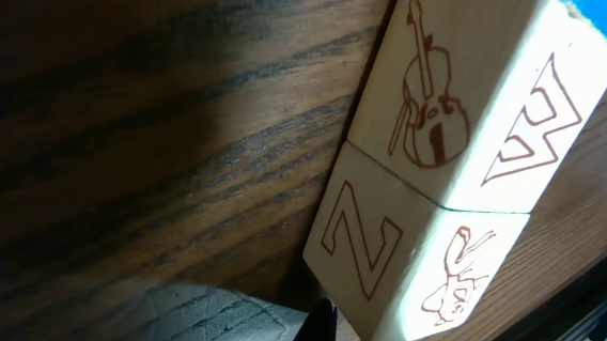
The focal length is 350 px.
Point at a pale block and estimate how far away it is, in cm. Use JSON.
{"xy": [404, 257], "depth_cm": 5.8}
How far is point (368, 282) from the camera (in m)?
0.06
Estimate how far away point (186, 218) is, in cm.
6.3
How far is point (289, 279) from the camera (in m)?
0.09
